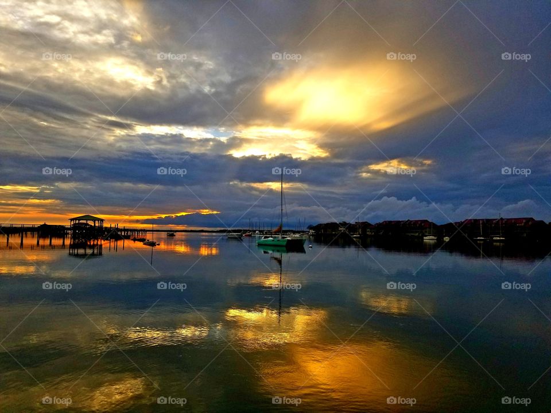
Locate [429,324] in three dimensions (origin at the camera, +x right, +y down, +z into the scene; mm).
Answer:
(8467, 6536, 18797)

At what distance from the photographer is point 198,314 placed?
20000 millimetres

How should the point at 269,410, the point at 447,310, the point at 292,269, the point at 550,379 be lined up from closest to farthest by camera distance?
the point at 269,410, the point at 550,379, the point at 447,310, the point at 292,269

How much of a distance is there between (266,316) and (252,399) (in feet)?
29.7

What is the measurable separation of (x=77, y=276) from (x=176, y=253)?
97.2ft

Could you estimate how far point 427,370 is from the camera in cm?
1291

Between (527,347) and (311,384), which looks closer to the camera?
(311,384)

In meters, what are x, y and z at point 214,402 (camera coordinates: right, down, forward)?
(-1.85, 6.00, 10.40)

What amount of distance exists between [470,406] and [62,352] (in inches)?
587

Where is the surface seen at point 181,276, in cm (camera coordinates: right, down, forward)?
(-944, 703, 3409)

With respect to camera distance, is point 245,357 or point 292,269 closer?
point 245,357

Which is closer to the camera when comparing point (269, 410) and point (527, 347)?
point (269, 410)

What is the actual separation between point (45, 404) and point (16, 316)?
11.2 meters

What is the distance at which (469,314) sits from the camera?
2178 cm

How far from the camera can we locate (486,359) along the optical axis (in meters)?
14.3

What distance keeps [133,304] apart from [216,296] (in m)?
5.71

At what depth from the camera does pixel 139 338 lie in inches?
611

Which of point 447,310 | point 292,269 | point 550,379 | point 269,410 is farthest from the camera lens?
point 292,269

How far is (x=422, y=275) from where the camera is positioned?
122 feet

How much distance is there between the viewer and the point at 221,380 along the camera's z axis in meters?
11.8

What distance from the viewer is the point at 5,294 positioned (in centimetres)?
2342

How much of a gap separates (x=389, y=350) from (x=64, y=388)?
12.2m

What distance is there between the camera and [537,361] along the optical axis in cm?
1416
